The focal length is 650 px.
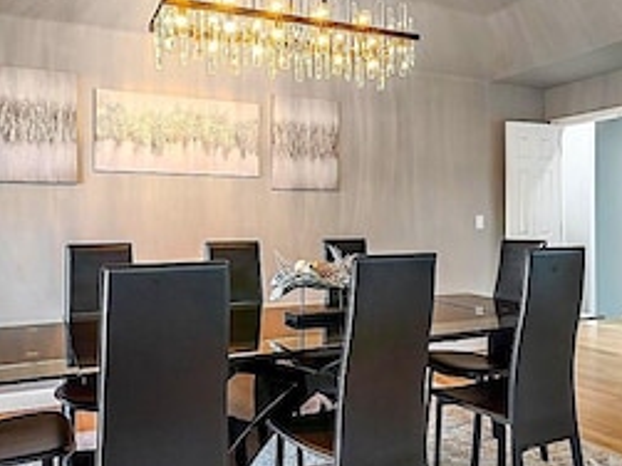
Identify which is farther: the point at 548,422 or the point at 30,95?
the point at 30,95

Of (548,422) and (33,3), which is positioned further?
(33,3)

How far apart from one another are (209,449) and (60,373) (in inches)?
22.2

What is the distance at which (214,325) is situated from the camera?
1632 millimetres

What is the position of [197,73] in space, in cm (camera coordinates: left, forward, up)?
(80, 456, 112)

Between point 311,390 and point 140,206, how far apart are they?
241 cm

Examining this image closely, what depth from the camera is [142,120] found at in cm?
439

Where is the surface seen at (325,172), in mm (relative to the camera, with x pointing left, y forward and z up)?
(-114, 4981, 463)

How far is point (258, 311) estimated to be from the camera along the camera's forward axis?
3.04 m

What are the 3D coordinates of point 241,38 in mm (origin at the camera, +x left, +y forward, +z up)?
(327, 3076, 916)

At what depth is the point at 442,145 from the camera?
18.0ft

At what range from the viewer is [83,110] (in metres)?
4.25

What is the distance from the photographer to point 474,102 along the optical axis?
5631 mm

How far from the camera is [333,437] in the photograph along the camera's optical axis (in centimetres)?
213

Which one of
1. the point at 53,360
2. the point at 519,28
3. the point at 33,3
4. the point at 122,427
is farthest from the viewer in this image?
the point at 519,28

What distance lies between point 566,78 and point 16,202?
443 cm

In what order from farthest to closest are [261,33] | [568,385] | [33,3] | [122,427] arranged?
[33,3], [261,33], [568,385], [122,427]

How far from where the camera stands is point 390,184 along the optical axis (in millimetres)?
5278

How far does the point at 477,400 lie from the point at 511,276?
114cm

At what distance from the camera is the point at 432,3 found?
4.72m

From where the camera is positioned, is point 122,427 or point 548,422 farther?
point 548,422

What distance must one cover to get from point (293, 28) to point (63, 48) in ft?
6.24

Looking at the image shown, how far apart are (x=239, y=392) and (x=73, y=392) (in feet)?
2.33
